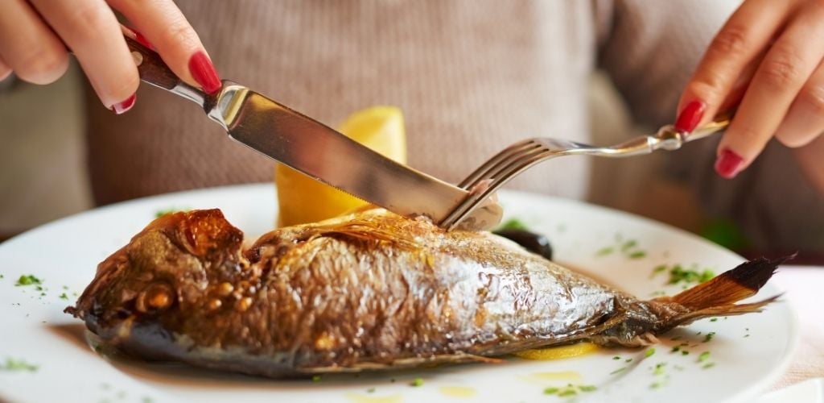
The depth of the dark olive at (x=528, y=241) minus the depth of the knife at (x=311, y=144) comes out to 6.9 centimeters.
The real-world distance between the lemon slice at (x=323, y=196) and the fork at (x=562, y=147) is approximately 9.0 centimeters.
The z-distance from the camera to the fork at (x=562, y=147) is 39.8 centimeters.
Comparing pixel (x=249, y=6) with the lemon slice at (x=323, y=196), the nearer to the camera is the lemon slice at (x=323, y=196).
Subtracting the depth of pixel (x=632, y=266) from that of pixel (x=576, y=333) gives -7.6 centimeters.
